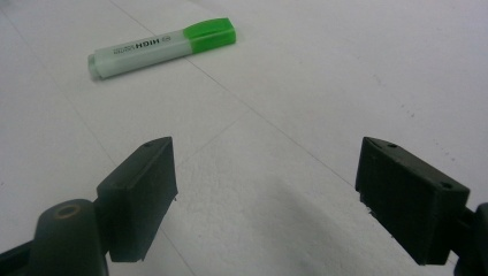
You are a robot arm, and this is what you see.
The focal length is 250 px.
Physically, the highlighter is about 11.9cm in length.
The highlighter measures 2.1cm across.
The camera's distance to the highlighter comes out to 19.6cm.
